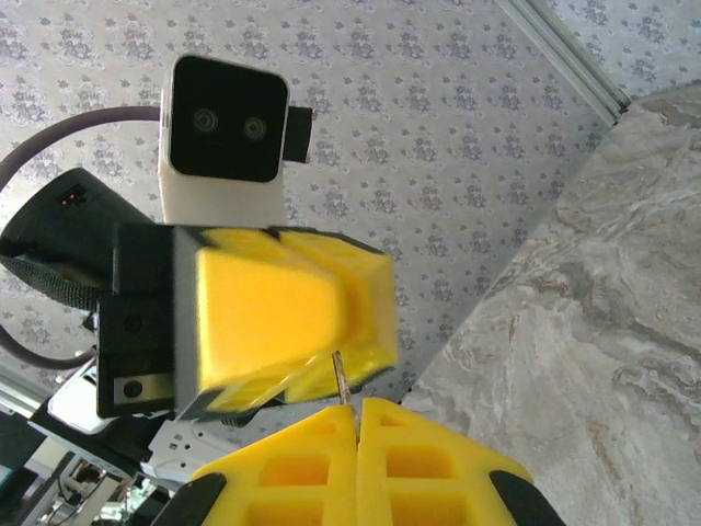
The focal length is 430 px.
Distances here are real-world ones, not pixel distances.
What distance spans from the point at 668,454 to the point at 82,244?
46.2 cm

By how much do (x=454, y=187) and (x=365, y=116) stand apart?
0.204 metres

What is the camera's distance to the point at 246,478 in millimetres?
63

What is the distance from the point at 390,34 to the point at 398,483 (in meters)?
0.774

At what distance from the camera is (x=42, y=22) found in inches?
24.15

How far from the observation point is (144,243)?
14.6cm

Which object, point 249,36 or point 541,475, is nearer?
point 541,475

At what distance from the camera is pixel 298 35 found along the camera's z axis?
26.96 inches

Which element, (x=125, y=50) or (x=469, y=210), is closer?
(x=125, y=50)

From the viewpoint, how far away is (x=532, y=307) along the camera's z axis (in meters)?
0.617

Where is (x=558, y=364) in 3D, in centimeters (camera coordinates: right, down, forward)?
(25.1, 12.3, 51.7)

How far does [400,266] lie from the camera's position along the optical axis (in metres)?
0.782

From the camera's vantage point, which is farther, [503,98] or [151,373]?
[503,98]

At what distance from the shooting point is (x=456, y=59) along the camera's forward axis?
2.428 feet

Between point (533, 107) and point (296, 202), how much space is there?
1.541 ft

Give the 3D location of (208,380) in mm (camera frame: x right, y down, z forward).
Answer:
(-33, 27, 99)

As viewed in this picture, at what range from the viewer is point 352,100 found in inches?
28.27

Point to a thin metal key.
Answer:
[341,378]
